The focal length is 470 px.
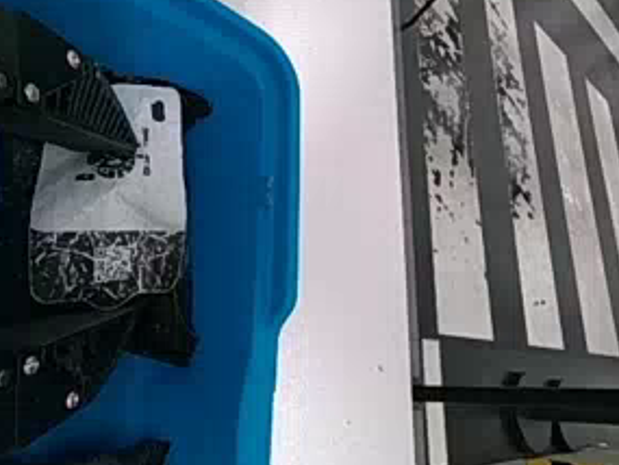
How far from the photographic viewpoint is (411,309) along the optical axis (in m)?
1.64

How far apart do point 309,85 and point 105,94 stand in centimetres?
20.2

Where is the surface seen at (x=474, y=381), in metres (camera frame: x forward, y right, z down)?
(1.813, 0.621, 0.563)

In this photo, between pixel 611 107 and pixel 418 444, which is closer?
pixel 418 444

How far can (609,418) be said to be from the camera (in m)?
2.08

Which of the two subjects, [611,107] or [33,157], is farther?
[611,107]

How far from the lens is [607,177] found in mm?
3713

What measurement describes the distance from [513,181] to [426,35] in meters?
0.87

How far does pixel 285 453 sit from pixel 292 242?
0.13 meters

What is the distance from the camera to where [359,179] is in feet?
1.15

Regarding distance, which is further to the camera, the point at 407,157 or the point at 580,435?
the point at 580,435

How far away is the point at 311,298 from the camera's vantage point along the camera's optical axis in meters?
0.29

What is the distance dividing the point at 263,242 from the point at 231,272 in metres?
0.02

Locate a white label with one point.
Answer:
[79, 200]

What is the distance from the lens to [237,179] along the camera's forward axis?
0.664 feet

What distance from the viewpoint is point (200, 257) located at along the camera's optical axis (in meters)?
0.20

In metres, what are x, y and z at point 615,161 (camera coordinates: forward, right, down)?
(4.013, 2.548, -0.591)

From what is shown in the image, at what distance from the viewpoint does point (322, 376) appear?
0.28 m
